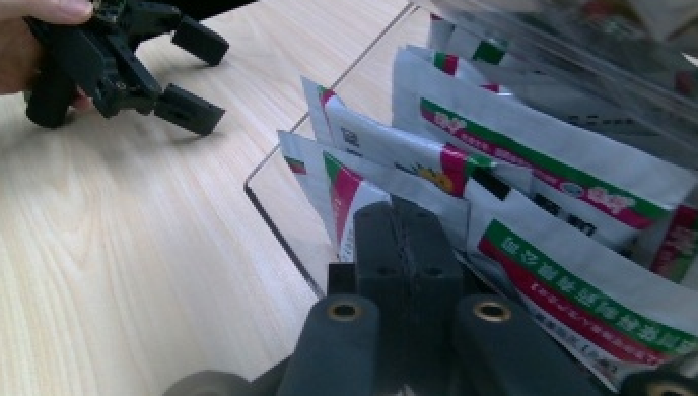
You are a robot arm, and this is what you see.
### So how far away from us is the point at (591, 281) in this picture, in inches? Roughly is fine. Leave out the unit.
4

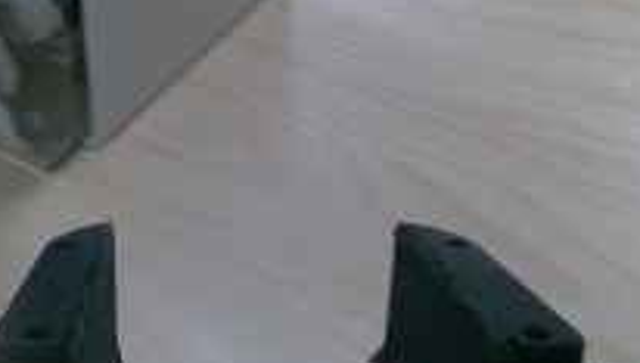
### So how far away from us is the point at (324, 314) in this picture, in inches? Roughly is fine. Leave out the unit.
8

